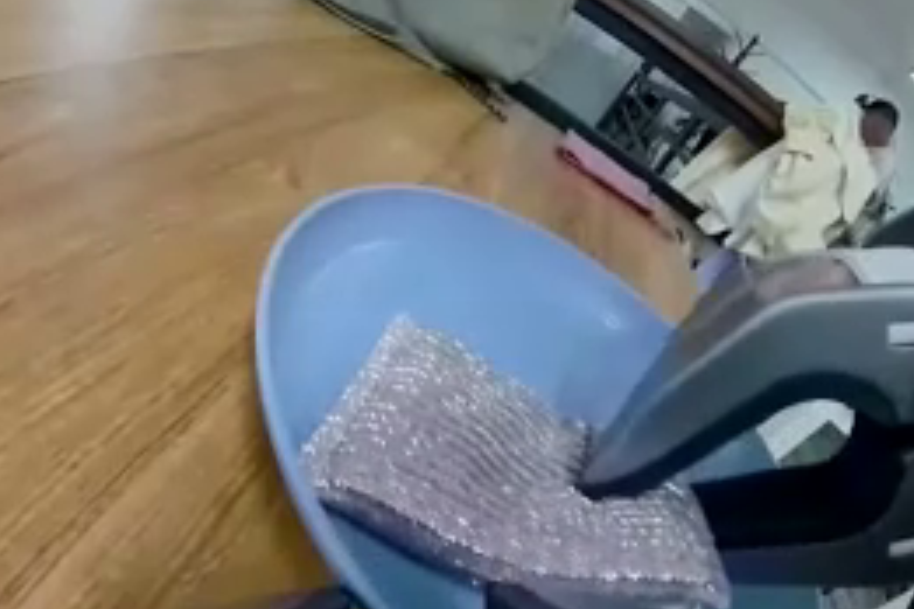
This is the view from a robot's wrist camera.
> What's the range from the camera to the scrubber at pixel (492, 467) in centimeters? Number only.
14.7
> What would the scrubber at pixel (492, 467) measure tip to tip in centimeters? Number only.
10.7
